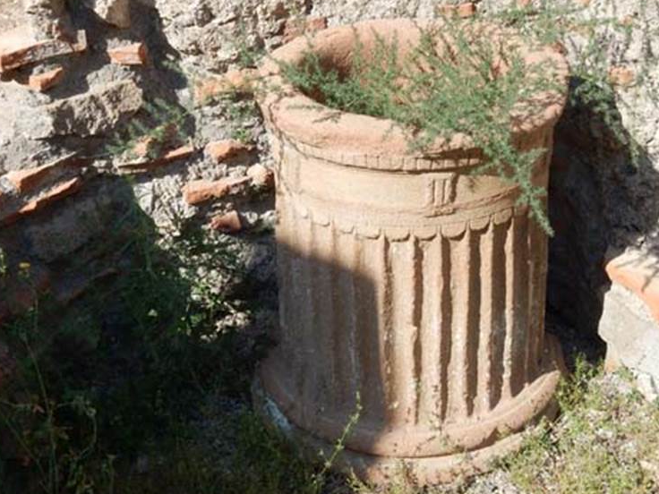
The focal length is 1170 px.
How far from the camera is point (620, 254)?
153 inches

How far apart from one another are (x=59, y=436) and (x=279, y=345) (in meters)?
0.86

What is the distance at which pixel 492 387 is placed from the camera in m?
3.68

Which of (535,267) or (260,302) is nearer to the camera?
(535,267)

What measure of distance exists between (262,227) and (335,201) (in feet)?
3.20

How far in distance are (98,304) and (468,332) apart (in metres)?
1.31

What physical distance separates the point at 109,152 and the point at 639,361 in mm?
1909

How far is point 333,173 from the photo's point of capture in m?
3.29

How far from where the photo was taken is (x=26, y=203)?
3829 millimetres

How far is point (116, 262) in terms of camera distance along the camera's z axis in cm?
411

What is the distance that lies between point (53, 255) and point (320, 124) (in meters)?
1.24

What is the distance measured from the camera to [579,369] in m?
4.00

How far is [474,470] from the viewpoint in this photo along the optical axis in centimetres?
364

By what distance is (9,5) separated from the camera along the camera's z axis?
5259 mm

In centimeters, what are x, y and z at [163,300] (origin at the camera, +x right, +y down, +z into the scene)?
(-55, 18, 387)

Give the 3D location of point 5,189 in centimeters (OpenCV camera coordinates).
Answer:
(-104, -19, 379)

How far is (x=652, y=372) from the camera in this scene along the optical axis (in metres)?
3.87

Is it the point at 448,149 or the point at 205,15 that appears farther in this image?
the point at 205,15

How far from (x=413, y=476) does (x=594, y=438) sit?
0.62m

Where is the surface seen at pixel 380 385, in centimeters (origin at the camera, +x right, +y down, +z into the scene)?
(16, 43, 361)
